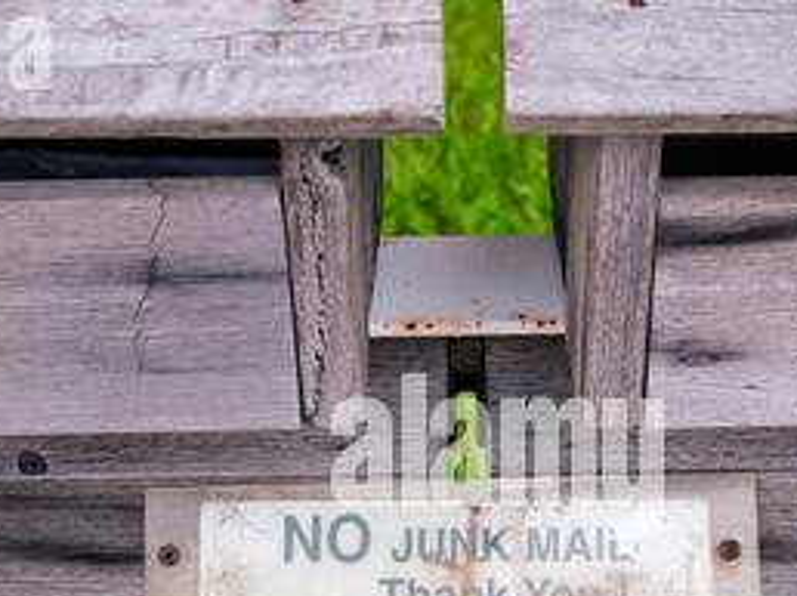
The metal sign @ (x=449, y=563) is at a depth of 30.3 in.
